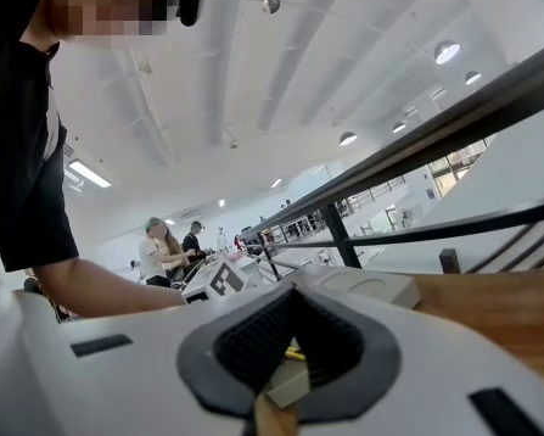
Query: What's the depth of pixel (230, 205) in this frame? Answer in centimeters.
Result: 530.4 centimeters
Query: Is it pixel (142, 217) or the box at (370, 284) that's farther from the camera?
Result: pixel (142, 217)
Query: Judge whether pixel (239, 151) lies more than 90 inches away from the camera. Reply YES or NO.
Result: YES
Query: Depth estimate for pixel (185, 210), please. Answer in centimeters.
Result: 445.4 centimeters
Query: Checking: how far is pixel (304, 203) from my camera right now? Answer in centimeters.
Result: 80.3 centimeters
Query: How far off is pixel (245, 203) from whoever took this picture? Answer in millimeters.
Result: 5395 millimeters
